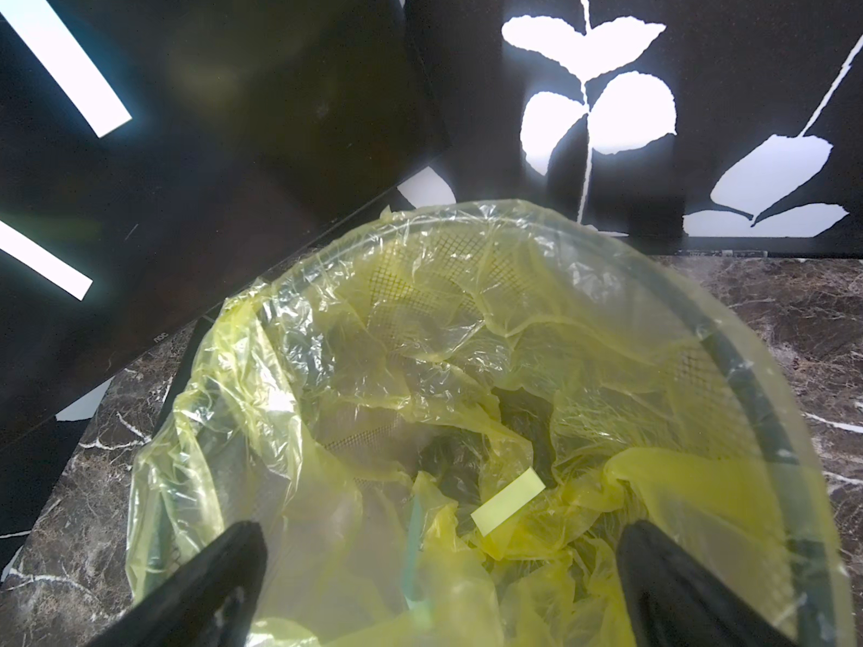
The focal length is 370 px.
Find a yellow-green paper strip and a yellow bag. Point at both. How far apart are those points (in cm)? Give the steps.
Yellow-green paper strip: pixel (523, 489), depth ≈ 31.8 cm
Yellow bag: pixel (476, 344), depth ≈ 26.2 cm
Gap in the image plane ≈ 12.8 cm
Depth gap = 31.8 − 26.2 = 5.6 cm
Straight-line distance = √(gap in the image plane² + depth gap²) = √(12.8² + 5.6²) = 14.0 cm
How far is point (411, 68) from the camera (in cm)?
24.0
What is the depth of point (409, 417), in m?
0.273
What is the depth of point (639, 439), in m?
0.183
